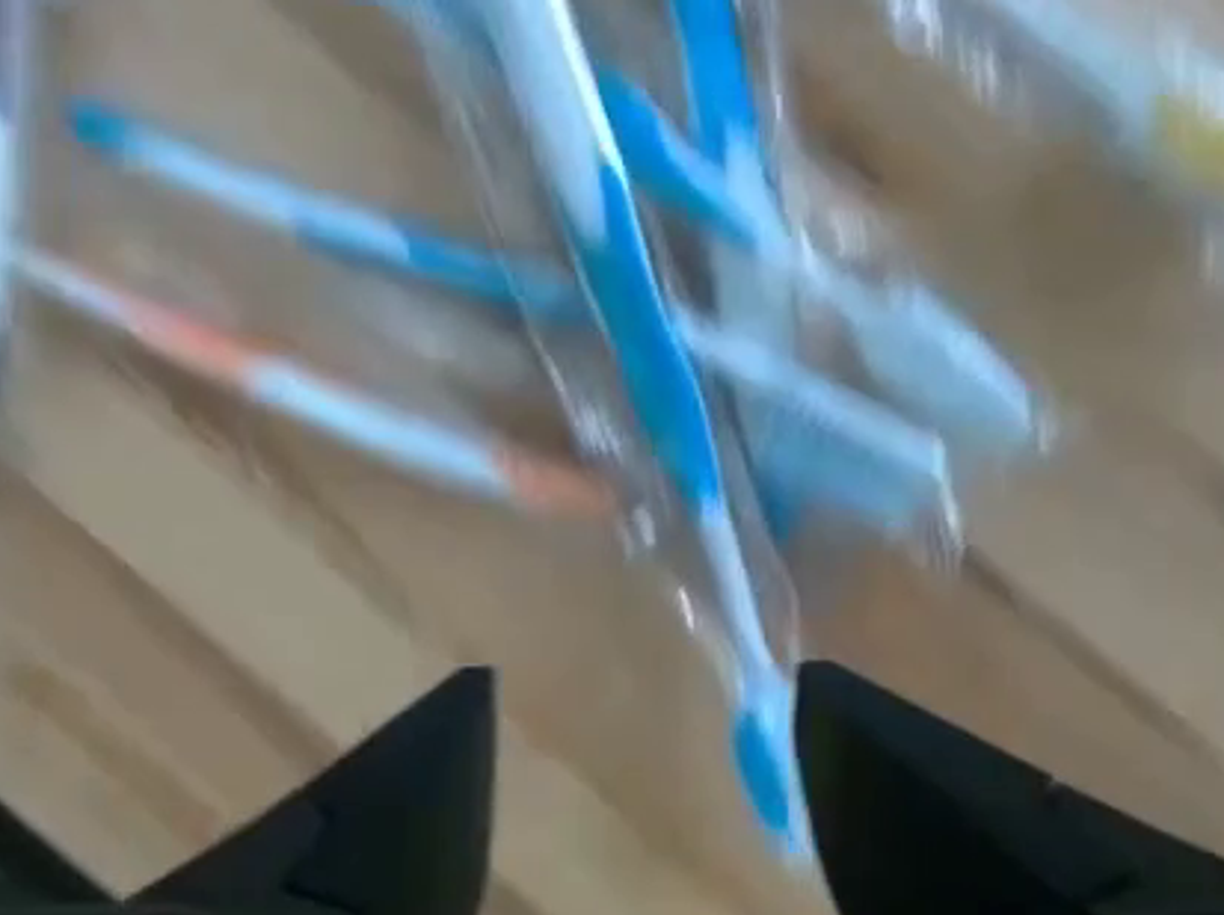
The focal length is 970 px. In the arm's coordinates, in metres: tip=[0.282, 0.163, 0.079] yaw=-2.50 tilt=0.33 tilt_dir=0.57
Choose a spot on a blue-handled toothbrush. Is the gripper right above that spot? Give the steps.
Blue-handled toothbrush: pixel (623, 327)
Going straight down, the gripper lands at: (760, 507)
Error right in the image ~ -0.025 m
Error up in the image ~ 0.032 m
Image right, in the arm's axes = (cos(yaw), sin(yaw)) = (cos(-2.50), sin(-2.50)) = (-0.801, -0.598)
Image up, in the arm's axes = (-sin(yaw), cos(yaw)) = (0.598, -0.801)
Move = error right * image right + error up * image up = -0.025 * (-0.801, -0.598) + 0.032 * (0.598, -0.801) = (0.039, -0.011) m
Goal = tip + move = (0.282, 0.163) + (0.039, -0.011) = (0.321, 0.152) m
Distance to move = sqrt(0.039**2 + (-0.011)**2) = 0.041 m
Lined up (within 0.02 m)? 0.041 >= 0.02, so no
